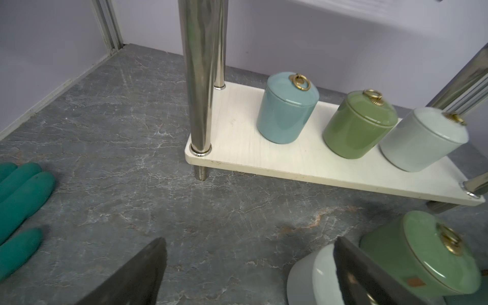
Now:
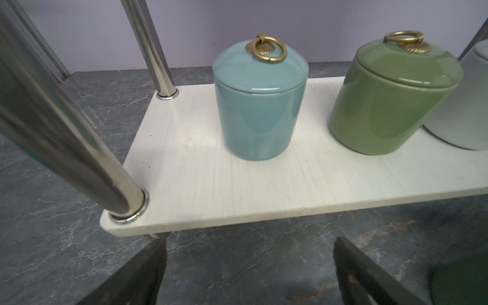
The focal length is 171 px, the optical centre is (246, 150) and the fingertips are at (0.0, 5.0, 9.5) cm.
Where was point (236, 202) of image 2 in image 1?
[261, 161]
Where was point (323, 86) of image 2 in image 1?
[325, 108]
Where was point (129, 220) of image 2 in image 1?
[201, 155]
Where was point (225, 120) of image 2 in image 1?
[264, 113]
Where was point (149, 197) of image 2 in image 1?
[211, 146]
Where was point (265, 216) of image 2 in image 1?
[276, 173]
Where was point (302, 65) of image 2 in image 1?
[316, 95]
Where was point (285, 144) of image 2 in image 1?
[294, 138]
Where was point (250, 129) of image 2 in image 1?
[278, 122]
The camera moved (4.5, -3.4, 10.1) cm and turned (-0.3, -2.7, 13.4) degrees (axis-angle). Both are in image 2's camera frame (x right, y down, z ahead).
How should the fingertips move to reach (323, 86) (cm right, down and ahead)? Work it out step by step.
In image 1: (325, 108)
Lens distortion: small
Without the rotation = (325, 108) rotated by (0.3, 2.7, -13.4) degrees = (323, 88)
Disparity in y = 88 - 86 = 2 px, too small to triangulate
Estimated depth ≈ 26.2 cm
Right of the camera ≈ 11.9 cm
Down from the camera ≈ -9.2 cm
From the fingertips = (right, down, depth) - fingertips = (11.9, -9.2, 26.2) - (0.0, 5.0, 9.5) = (11.9, -14.2, 16.7) cm
If I closed now, would that point be between the fingertips? no
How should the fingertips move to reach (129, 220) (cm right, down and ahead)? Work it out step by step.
In image 1: (201, 155)
Lens distortion: small
Without the rotation = (201, 155) rotated by (0.3, 2.7, -13.4) degrees = (212, 163)
Disparity in x = 212 - 129 = 83 px
Pixels from centre = 212 - 246 = -34 px
Depth = (focal length × move right - pixels from centre × move ahead) / disparity = (171 × 4.5 - (-34) × 10.1) / 83 = (769.5 - (-343.4)) / 83 = 1112.9 / 83 = 13.4 cm
Right of the camera ≈ -9.2 cm
Down from the camera ≈ 5.2 cm
From the fingertips = (right, down, depth) - fingertips = (-9.2, 5.2, 13.4) - (0.0, 5.0, 9.5) = (-9.2, 0.2, 3.9) cm
If I closed now, would that point be between the fingertips? no
